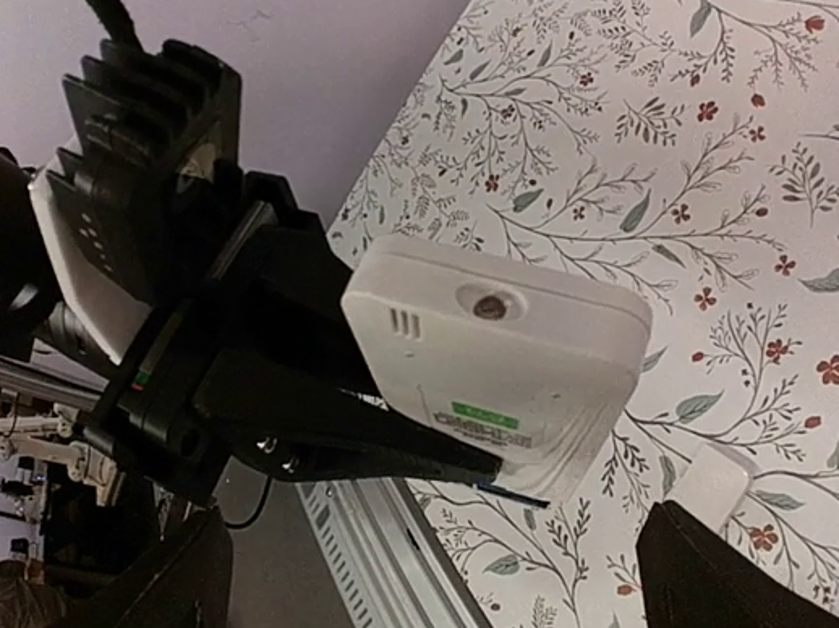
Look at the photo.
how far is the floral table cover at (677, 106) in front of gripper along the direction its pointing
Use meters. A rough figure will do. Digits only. 0.32
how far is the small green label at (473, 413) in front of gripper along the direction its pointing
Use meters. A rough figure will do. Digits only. 0.03
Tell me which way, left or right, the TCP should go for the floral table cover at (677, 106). right
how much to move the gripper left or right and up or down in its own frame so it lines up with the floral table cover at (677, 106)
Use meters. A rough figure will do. right by 0.18, up by 0.04
